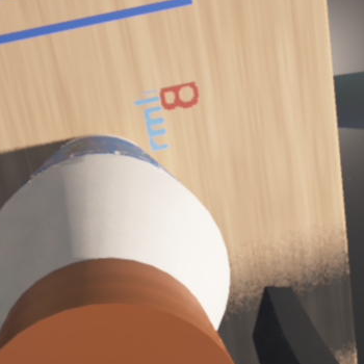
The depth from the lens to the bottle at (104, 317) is 4.0 centimetres.
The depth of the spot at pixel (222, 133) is 16.6 centimetres.
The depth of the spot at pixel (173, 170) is 16.5 centimetres.
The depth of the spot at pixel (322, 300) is 18.7 centimetres.
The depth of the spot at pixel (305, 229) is 18.0 centimetres.
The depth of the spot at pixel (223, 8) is 15.8 centimetres.
